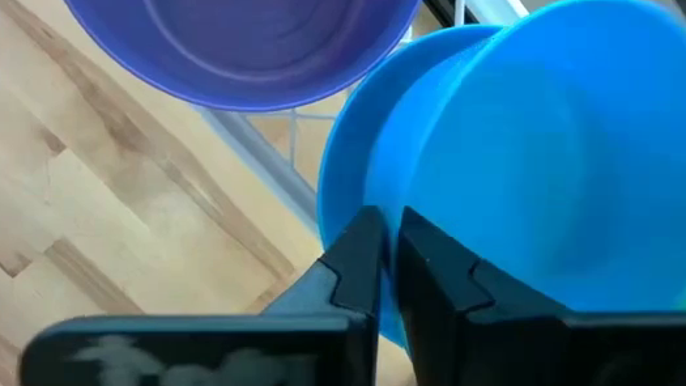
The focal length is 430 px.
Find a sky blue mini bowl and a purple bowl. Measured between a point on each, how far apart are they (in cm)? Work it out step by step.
Sky blue mini bowl: at (566, 145), depth ≈ 15.9 cm
Purple bowl: at (239, 3), depth ≈ 17.3 cm
Offset in the image plane ≈ 13.9 cm
Depth offset = 17.3 - 15.9 = 1.4 cm
Total distance = √(offset in the image plane² + depth offset²) = √(13.9² + 1.4²) = 14.0 cm
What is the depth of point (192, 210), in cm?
31.4
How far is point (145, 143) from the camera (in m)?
0.306
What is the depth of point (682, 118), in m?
0.140
